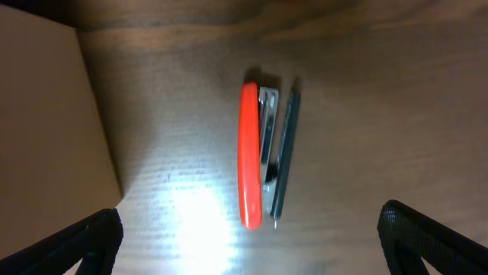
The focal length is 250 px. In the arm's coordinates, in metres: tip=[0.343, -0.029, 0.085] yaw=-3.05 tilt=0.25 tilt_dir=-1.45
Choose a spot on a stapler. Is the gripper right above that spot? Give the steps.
Stapler: at (261, 174)
Spot straight below the gripper: (242, 169)
Gap right in the picture: about 0.014 m
Gap up in the picture: about -0.008 m
Picture right, in the arm's axes = (cos(yaw), sin(yaw)) = (cos(-3.05), sin(-3.05)) = (-0.996, -0.091)
Picture up, in the arm's axes = (-sin(yaw), cos(yaw)) = (0.091, -0.996)
Move = gap right * picture right + gap up * picture up = 0.014 * (-0.996, -0.091) + (-0.008) * (0.091, -0.996) = (-0.015, 0.007) m
Goal = tip + move = (0.343, -0.029) + (-0.015, 0.007) = (0.328, -0.022) m
Distance to move = sqrt((-0.015)^2 + 0.007^2) = 0.017 m
Lined up (within 0.02 m)? 0.017 < 0.02, so yes
